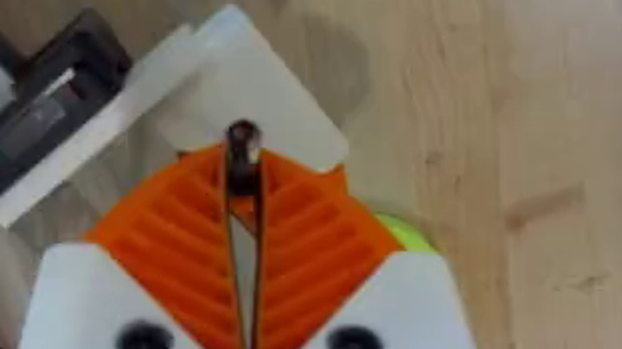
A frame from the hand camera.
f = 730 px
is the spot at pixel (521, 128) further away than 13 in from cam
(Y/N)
Y
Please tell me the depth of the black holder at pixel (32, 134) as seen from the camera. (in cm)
approx. 18 cm
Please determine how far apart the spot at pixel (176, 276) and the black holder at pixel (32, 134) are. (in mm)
approx. 58 mm
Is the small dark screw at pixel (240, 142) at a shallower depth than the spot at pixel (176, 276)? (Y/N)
N
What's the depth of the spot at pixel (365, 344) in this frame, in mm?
approx. 147 mm
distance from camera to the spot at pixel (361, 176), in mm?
approx. 414 mm
